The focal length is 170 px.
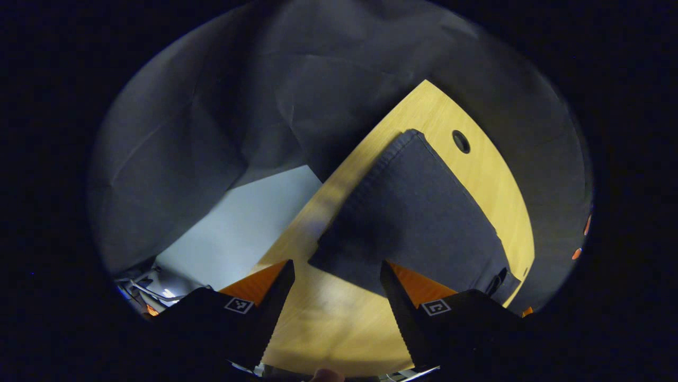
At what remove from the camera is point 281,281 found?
109 millimetres

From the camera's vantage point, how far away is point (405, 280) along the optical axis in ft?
0.34

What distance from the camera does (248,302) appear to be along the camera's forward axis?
65 mm

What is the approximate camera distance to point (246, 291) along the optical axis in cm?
8.0

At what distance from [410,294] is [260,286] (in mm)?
99

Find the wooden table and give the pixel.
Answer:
(328,318)

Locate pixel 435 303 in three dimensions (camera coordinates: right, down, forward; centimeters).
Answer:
(5.3, 6.8, 6.3)

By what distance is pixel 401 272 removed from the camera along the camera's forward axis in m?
0.12

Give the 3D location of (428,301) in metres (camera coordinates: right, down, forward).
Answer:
(0.053, 0.072, 0.071)

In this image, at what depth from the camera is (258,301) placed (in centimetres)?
7.1

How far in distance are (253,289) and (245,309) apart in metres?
0.03

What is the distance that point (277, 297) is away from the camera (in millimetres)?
93

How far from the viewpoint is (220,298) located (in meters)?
0.06
